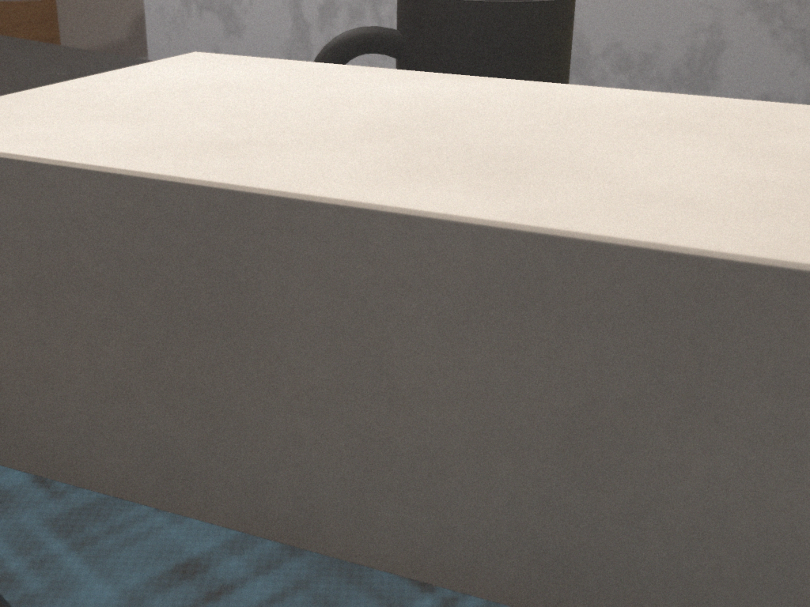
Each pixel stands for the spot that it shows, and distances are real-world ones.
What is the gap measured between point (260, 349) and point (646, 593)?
0.280ft

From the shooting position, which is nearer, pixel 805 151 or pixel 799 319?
pixel 799 319

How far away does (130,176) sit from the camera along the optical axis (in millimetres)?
190

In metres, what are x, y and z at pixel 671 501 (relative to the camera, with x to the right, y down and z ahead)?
(0.046, 0.034, 0.170)

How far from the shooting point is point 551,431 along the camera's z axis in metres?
0.175

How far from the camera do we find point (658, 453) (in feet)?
0.552

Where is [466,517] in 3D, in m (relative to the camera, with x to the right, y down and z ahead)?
(0.012, 0.041, 0.188)

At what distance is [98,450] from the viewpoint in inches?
8.67

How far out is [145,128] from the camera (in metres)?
0.224

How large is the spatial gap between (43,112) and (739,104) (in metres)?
0.179

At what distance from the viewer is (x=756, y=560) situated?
0.552ft

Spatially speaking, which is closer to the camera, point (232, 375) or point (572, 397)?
point (572, 397)

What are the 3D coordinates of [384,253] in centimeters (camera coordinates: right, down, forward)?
(-0.4, -0.9, 17.5)

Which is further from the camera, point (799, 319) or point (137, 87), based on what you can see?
point (137, 87)

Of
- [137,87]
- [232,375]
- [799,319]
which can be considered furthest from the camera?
[137,87]

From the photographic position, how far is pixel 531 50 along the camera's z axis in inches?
13.45

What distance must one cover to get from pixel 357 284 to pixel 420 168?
3.1 centimetres

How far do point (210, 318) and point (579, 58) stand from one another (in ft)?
2.180

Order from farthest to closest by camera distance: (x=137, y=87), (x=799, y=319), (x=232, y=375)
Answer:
(x=137, y=87)
(x=232, y=375)
(x=799, y=319)

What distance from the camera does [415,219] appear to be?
0.559 feet

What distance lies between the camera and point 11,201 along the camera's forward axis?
0.204m

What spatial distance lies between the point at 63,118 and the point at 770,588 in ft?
0.596

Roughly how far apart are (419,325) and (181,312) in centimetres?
5.1
